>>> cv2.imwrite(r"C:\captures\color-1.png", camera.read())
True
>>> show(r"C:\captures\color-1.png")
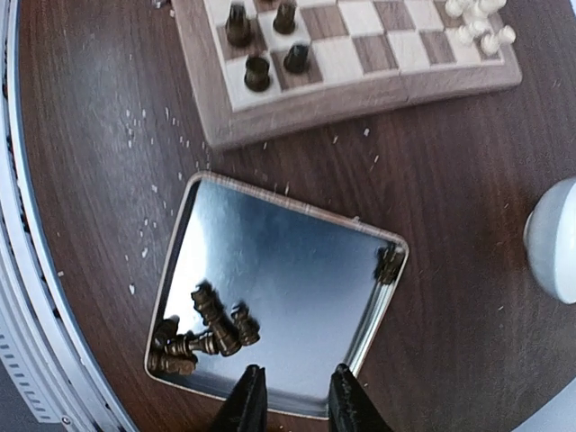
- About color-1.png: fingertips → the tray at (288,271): 0.13m
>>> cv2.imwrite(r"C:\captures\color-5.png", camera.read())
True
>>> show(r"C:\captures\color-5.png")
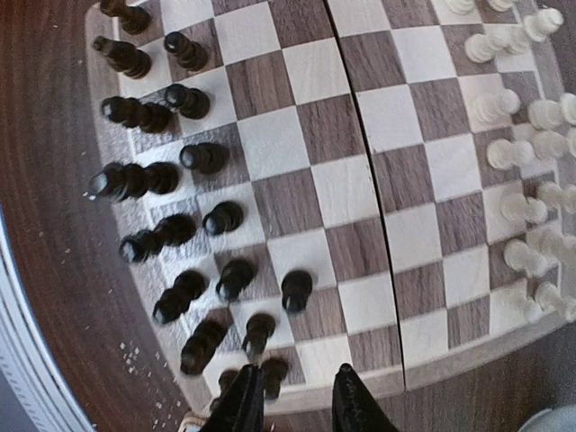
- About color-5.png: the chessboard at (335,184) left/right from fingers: right 0.02m
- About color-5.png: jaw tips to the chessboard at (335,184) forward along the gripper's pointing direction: 0.08m
